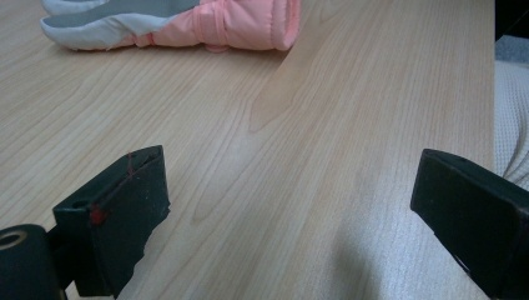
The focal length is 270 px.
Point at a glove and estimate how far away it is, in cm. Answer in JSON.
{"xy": [89, 24], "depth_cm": 19.3}
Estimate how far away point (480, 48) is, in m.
0.199
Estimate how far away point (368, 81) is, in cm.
18.1
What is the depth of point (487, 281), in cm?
6.6
